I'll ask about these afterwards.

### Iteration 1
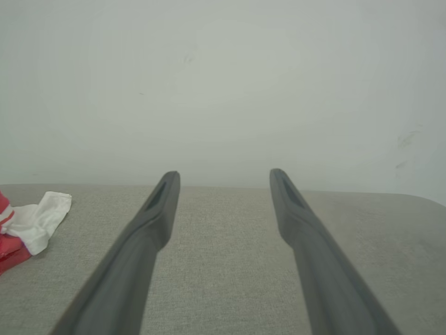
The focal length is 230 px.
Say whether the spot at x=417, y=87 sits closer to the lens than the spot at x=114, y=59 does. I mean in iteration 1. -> No

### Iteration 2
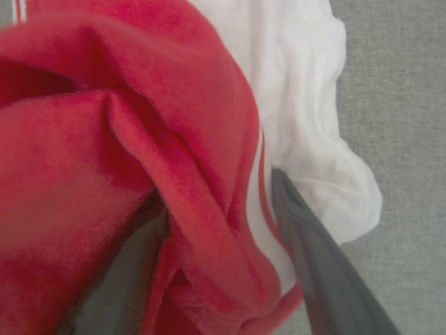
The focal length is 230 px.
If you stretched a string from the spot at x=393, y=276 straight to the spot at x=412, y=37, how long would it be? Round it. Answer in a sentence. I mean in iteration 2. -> The spot at x=412, y=37 lies at a distance from the spot at x=393, y=276 of about 0.11 m.
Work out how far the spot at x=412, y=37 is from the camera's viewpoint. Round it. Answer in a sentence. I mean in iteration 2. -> The estimated depth of the spot at x=412, y=37 from the camera is 0.09 m.
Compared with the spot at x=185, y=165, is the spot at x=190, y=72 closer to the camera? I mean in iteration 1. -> Yes
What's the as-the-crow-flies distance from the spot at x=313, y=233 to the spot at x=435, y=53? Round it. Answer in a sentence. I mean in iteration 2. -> In the real scene, the spot at x=313, y=233 and the spot at x=435, y=53 are separated by 0.10 m, point to point.
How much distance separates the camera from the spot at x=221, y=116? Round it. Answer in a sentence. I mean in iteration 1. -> The image puts the spot at x=221, y=116 at a depth of 0.60 m.
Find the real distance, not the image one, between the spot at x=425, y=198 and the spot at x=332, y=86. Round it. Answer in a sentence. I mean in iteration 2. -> The vector from the spot at x=425, y=198 to the spot at x=332, y=86 has a length of 0.07 m.
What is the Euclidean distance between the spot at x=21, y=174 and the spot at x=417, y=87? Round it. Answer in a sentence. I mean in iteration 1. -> The spot at x=21, y=174 and the spot at x=417, y=87 sit about 1.14 m from each other.
